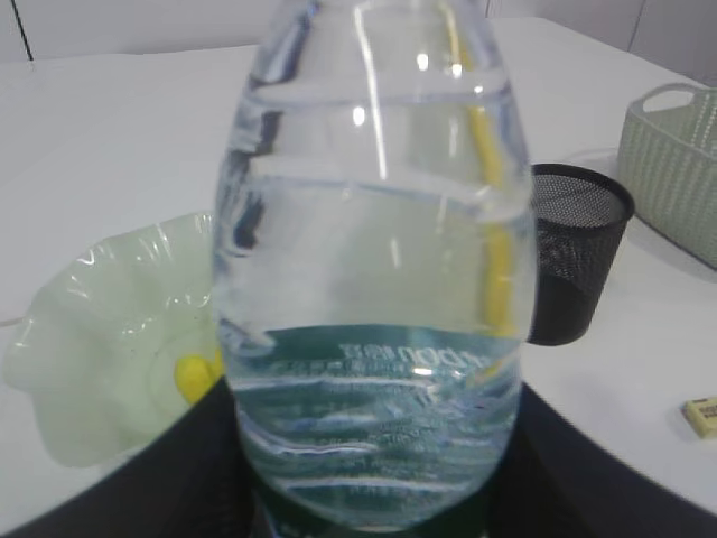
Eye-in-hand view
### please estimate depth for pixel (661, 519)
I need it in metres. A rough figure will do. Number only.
0.06

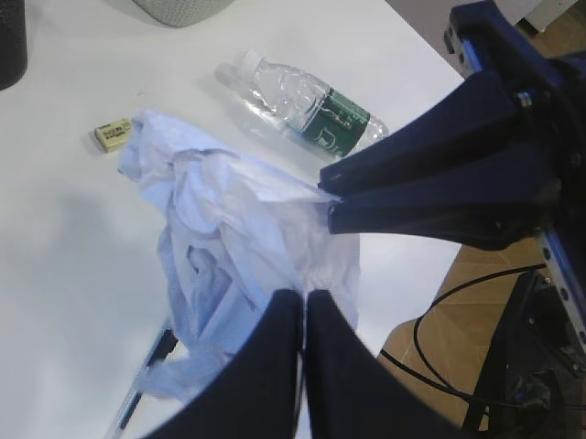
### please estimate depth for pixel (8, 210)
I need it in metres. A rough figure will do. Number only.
0.35

